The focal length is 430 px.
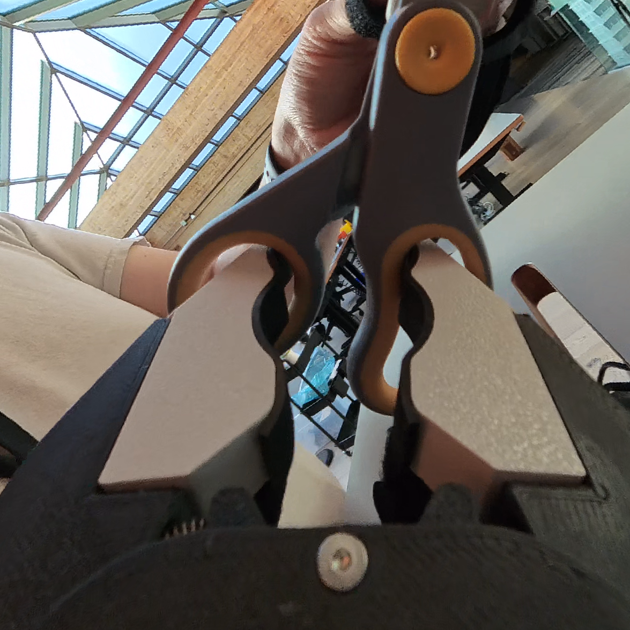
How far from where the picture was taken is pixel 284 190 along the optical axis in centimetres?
10.8

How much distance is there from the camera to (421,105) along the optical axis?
0.314 ft

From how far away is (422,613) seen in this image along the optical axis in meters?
0.05

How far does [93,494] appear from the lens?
0.07 meters

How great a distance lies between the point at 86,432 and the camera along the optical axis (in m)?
0.08

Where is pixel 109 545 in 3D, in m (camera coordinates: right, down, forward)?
(-0.026, 0.028, 0.062)

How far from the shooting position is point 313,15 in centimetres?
17.2

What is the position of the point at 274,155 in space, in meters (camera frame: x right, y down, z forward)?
(-0.022, -0.099, 0.250)

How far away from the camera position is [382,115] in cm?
9.8

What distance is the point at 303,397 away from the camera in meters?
2.75

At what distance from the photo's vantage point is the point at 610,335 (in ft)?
0.64

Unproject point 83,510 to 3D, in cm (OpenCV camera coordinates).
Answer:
(-3.1, 2.5, 6.6)
